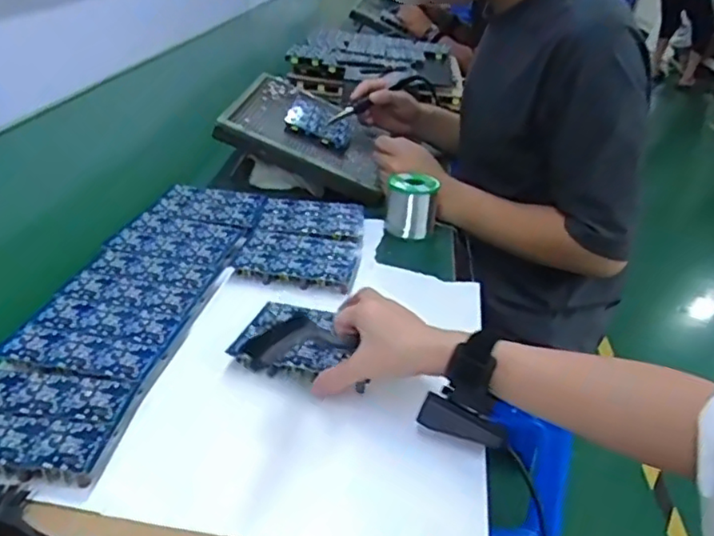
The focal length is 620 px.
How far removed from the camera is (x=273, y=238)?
76.0 cm

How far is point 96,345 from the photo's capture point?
0.554m

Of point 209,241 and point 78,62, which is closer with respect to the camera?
point 209,241

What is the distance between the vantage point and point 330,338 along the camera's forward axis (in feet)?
1.615

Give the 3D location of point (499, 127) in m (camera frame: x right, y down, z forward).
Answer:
(0.241, -0.237, 1.042)

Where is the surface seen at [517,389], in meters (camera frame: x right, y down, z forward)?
(0.121, 0.091, 0.462)

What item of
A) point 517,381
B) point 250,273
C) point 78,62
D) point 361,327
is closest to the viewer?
point 517,381

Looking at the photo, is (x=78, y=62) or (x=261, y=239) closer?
(x=261, y=239)

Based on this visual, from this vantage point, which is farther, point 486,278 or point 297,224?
point 486,278

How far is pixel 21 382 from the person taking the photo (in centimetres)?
50.5

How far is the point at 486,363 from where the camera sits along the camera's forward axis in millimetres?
460

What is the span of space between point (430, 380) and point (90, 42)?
1753mm

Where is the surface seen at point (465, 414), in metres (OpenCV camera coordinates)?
(0.086, 0.115, 0.486)

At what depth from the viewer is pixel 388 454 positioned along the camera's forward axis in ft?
1.691

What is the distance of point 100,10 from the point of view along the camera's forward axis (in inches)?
72.65

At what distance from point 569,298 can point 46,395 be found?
66.2cm

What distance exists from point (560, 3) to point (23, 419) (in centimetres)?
74.0

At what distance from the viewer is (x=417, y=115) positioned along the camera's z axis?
107.1cm

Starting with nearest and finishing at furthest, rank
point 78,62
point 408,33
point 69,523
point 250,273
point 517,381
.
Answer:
point 69,523
point 517,381
point 250,273
point 78,62
point 408,33

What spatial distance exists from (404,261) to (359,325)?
245 millimetres

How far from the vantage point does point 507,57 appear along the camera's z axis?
89.2cm

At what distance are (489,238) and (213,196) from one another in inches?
15.07

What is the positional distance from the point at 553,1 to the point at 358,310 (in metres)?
0.519
